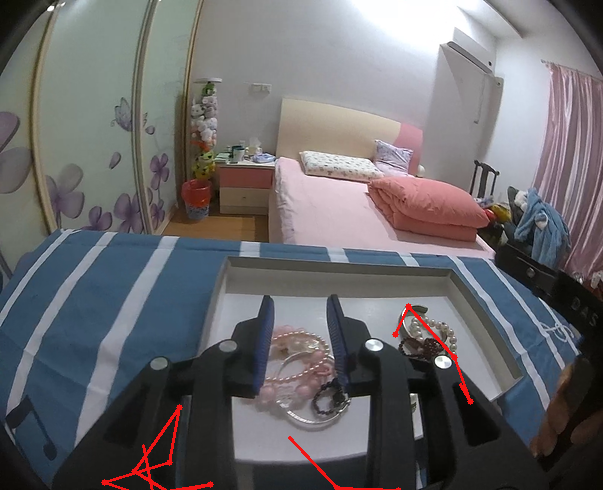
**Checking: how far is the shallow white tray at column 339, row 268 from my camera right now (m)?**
0.27

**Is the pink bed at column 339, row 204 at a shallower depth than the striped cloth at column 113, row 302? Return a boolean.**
False

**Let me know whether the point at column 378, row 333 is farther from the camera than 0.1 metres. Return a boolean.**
True

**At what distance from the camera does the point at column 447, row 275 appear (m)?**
0.30

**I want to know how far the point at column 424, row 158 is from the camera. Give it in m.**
2.17

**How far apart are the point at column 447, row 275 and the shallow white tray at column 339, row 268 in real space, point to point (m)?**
0.18

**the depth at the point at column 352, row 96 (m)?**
1.78

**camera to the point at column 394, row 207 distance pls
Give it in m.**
1.20

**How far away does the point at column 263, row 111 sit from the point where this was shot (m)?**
1.79

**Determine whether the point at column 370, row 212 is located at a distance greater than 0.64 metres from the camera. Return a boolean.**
True

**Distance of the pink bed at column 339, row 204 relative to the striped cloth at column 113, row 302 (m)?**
1.25

